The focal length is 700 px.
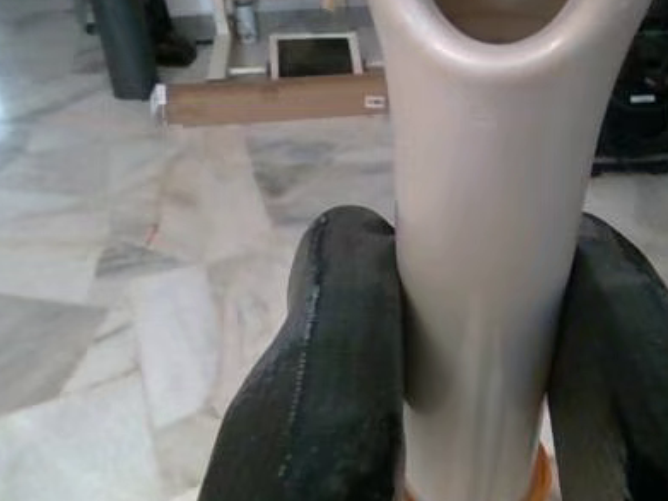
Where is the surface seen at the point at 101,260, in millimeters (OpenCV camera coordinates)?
(-416, 16, 1332)

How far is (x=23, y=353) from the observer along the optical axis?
1.162m

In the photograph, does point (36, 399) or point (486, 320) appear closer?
point (486, 320)

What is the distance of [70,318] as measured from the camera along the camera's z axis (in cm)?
121.5

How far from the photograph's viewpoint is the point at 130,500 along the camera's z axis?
0.943 meters

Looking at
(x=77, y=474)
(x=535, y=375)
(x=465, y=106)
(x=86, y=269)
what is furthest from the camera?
(x=86, y=269)

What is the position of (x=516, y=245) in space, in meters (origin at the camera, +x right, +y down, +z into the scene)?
(0.019, -0.001, 0.071)

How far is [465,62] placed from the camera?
0.060 metres

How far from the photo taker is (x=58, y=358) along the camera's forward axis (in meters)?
1.145

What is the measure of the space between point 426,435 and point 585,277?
0.095ft

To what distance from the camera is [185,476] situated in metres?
0.961

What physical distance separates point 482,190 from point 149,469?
38.77 inches

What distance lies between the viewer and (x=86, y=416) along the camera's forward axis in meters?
1.051

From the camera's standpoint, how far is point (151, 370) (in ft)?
3.640

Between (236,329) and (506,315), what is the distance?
111.1 cm

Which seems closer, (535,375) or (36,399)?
(535,375)
